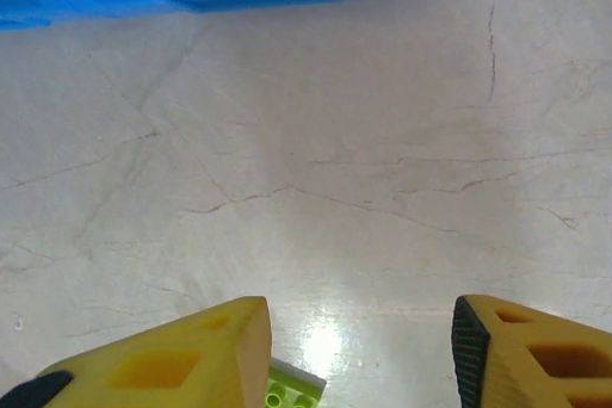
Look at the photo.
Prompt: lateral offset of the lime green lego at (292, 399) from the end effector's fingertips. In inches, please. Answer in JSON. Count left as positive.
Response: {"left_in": 1.4}

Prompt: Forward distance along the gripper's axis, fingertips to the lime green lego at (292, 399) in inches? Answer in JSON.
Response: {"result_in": 4.0}

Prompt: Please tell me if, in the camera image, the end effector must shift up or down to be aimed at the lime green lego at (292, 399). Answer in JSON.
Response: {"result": "down"}

